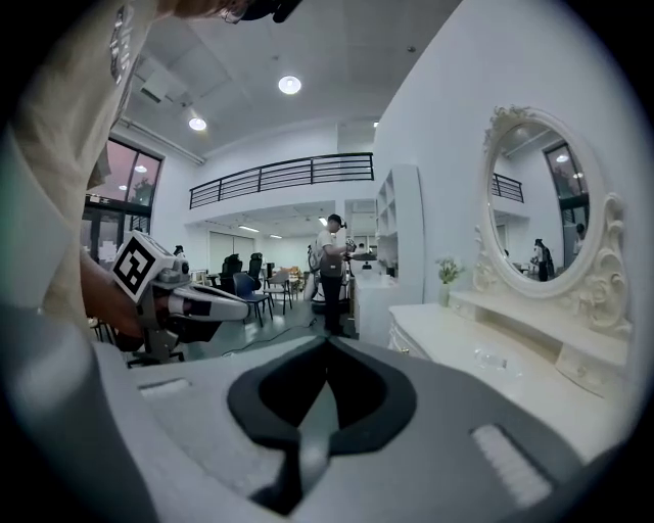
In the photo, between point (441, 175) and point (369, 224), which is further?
point (369, 224)

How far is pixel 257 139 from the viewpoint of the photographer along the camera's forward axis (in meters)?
4.006

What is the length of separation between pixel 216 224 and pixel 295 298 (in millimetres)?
3976

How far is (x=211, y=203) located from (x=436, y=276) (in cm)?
604.7

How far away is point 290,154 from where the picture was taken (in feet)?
12.669

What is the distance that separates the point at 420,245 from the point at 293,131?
494.6 cm

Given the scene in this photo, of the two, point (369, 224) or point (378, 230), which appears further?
point (369, 224)

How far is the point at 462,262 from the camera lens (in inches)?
25.67

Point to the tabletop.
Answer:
(489, 352)

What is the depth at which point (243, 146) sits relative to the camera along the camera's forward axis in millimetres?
4087

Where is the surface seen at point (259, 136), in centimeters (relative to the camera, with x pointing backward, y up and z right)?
(-389.0, 394.5, -215.4)

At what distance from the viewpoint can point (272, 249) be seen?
543.7cm

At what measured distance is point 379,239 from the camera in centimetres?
210.1

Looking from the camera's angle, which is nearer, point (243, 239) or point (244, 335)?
point (244, 335)

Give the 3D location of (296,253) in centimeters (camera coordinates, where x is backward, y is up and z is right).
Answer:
(-531.5, 22.6, -104.8)

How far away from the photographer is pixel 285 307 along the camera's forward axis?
3.327 meters

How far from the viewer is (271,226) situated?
5.037 meters

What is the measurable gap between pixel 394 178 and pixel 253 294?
9.569 ft
